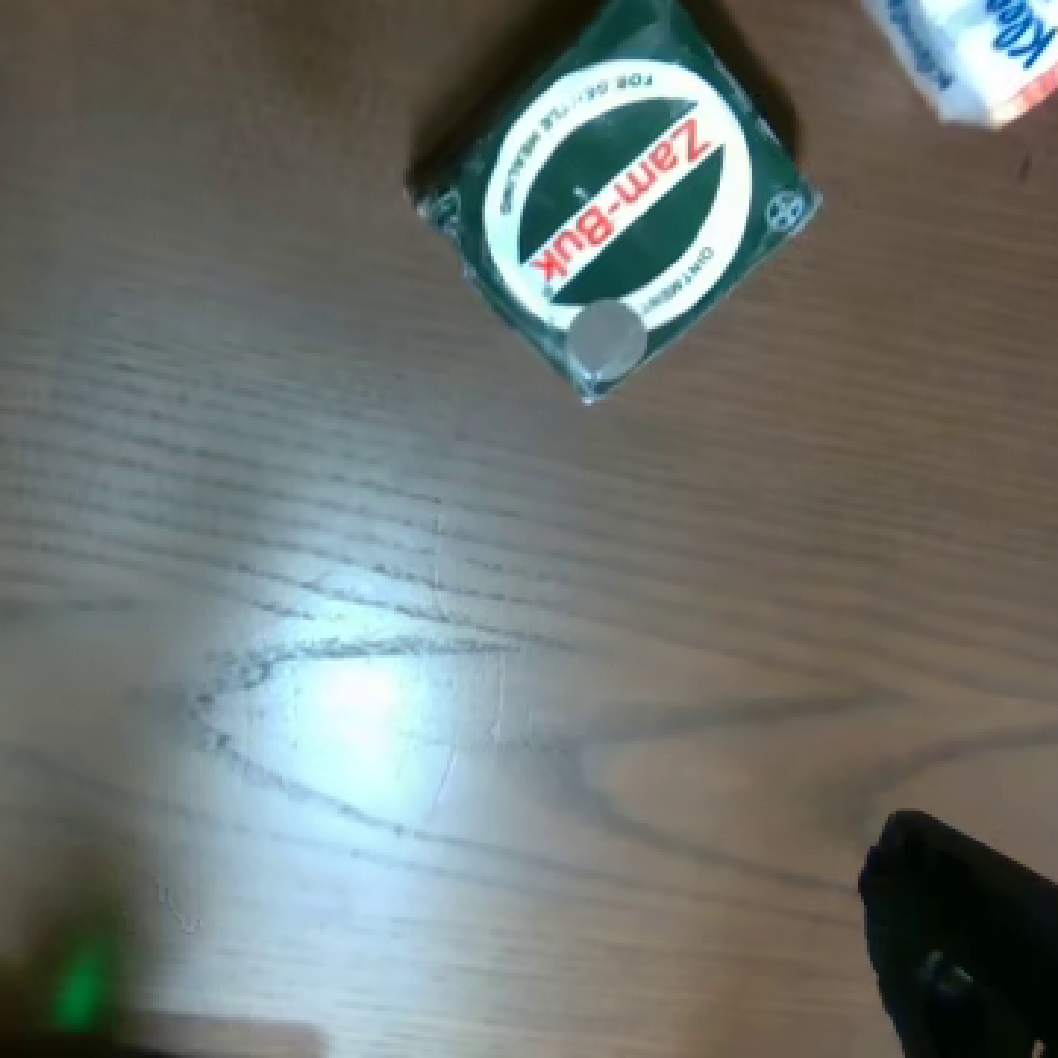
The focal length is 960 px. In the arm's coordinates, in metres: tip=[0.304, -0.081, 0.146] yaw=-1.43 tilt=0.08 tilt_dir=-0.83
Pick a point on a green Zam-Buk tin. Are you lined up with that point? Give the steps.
Green Zam-Buk tin: pixel (615, 204)
Going straight down, the gripper lands at: (357, 412)
Gap right in the image ≈ 0.053 m
Gap up in the image ≈ 0.052 m
Image right, in the arm's axes = (cos(yaw), sin(yaw)) = (cos(-1.43), sin(-1.43)) = (0.140, -0.990)
Image up, in the arm's axes = (-sin(yaw), cos(yaw)) = (0.990, 0.140)
Move = gap right × image right + gap up × image up = 0.053 × (0.140, -0.990) + 0.052 × (0.990, 0.140) = (0.059, -0.045) m
New position = tip + move = (0.304, -0.081) + (0.059, -0.045) = (0.363, -0.126) m
Length of the move = √(0.059² + (-0.045)²) = 0.074 m
Lined up (within 0.02 m)? 0.074 ≥ 0.02, so no
